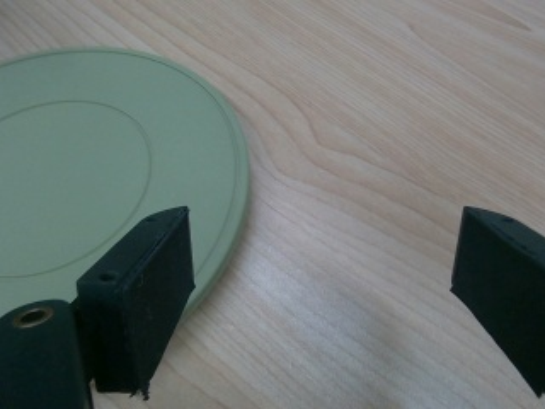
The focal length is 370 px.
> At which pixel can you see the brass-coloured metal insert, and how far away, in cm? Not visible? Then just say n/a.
x=33, y=317, 6.4 cm
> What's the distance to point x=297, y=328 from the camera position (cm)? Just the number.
13.6
